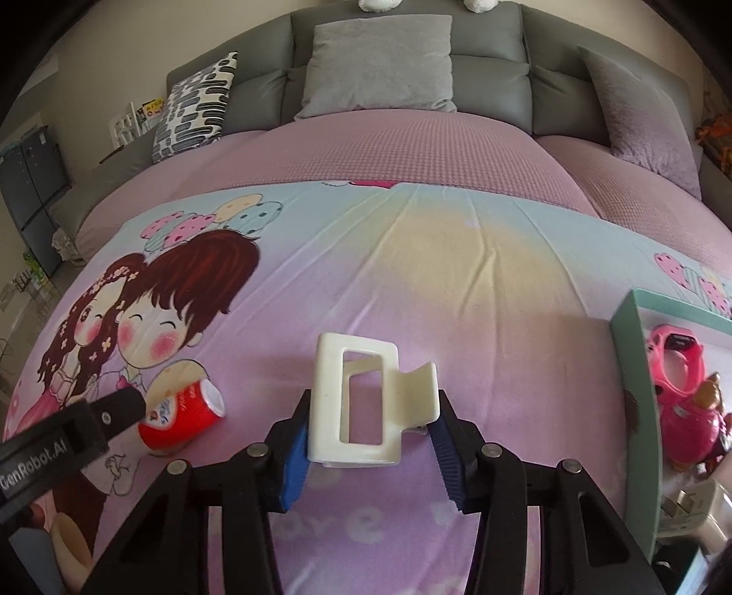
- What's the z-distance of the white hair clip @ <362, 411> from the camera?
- 12.2 cm
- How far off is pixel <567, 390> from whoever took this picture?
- 11.2 cm
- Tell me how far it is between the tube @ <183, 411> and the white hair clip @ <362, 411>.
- 8.8 cm
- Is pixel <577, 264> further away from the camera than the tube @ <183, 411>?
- Yes
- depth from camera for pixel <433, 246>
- 18.2 cm
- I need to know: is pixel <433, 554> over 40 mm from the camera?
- Yes
